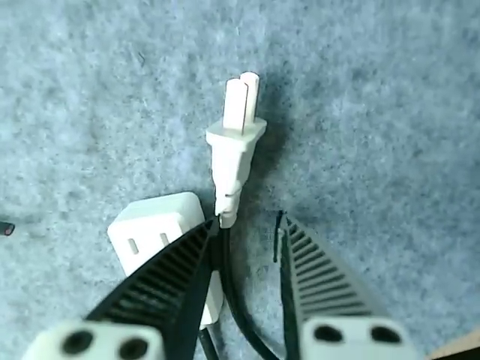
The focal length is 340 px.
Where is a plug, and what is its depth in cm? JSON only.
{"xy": [232, 138], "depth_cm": 10.3}
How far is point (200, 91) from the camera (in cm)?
11.8
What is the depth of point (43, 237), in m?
0.148
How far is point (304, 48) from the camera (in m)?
0.108
